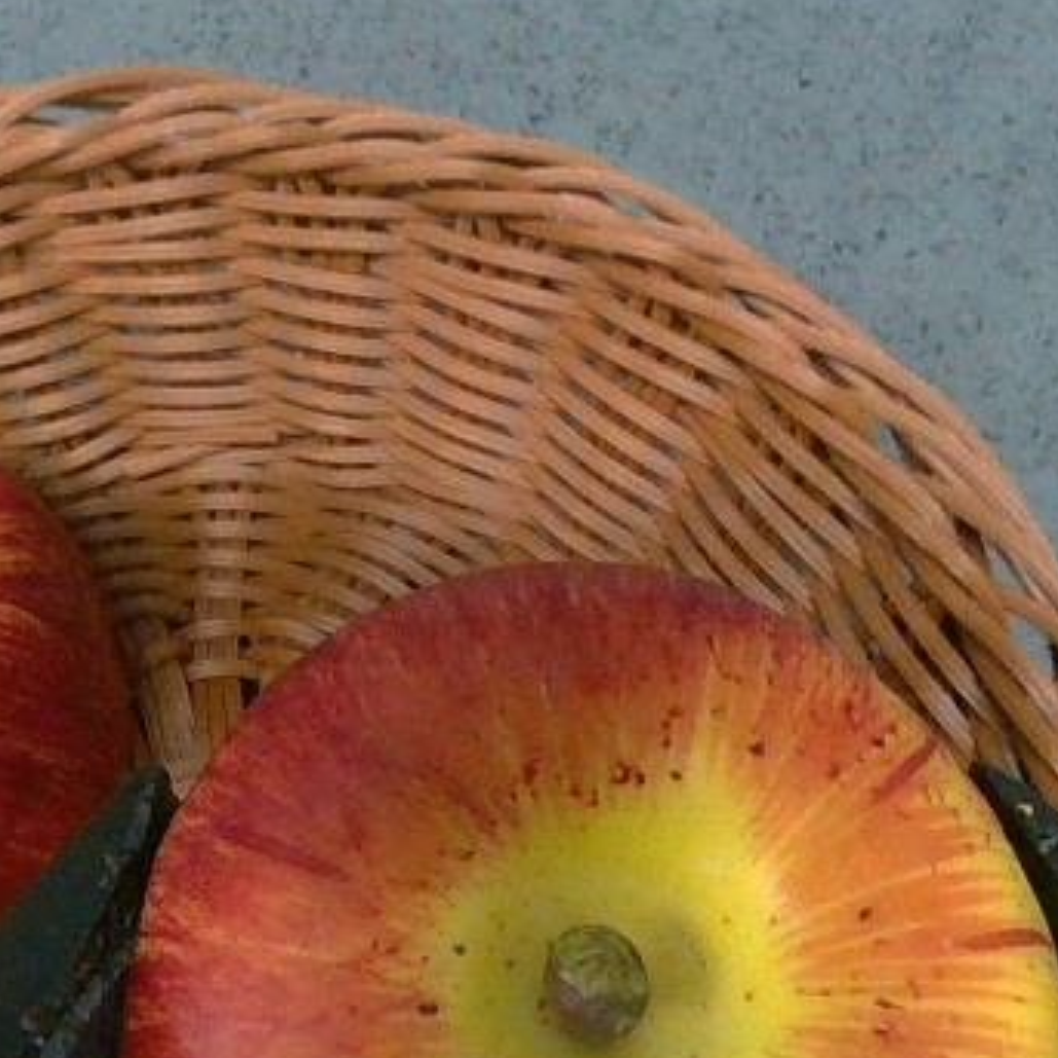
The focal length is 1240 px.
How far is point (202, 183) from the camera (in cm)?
17.9
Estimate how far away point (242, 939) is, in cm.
7.4
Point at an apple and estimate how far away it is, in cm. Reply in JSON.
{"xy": [581, 914], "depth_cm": 7.5}
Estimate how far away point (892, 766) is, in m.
0.08
